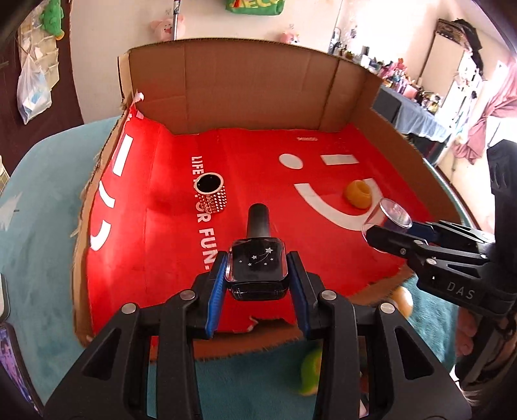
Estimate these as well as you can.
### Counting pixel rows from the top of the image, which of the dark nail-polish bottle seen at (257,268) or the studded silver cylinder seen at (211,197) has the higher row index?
The dark nail-polish bottle

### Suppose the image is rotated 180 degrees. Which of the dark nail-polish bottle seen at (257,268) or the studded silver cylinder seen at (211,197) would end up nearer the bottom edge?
The studded silver cylinder

